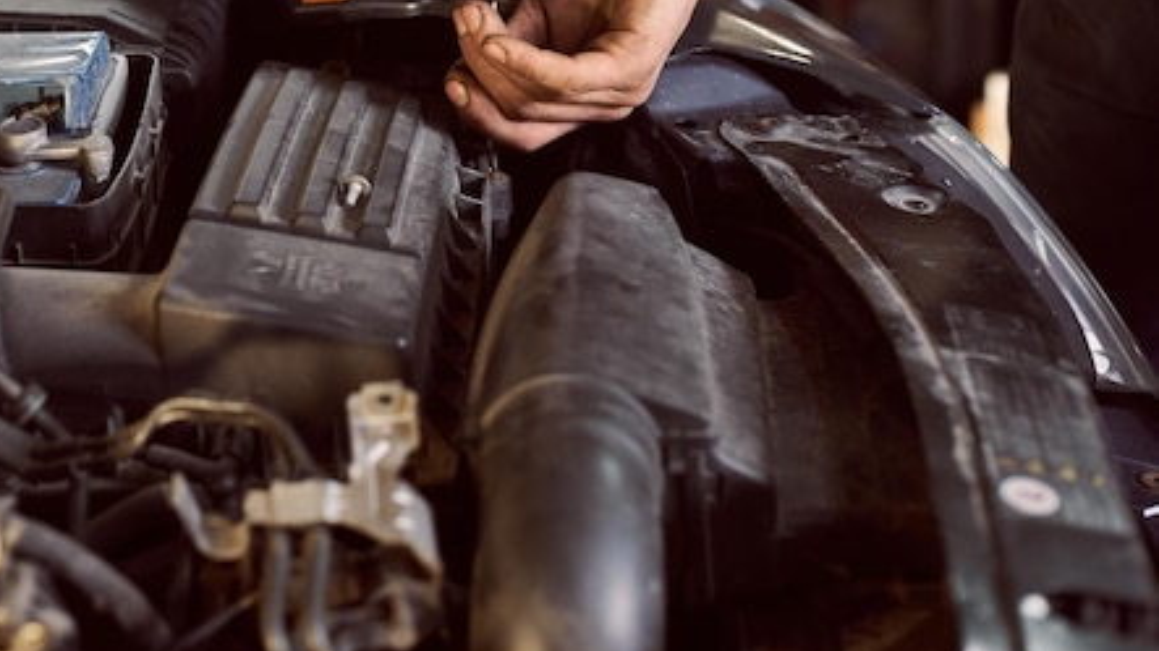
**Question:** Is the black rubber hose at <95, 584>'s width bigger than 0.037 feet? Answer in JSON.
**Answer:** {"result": true}

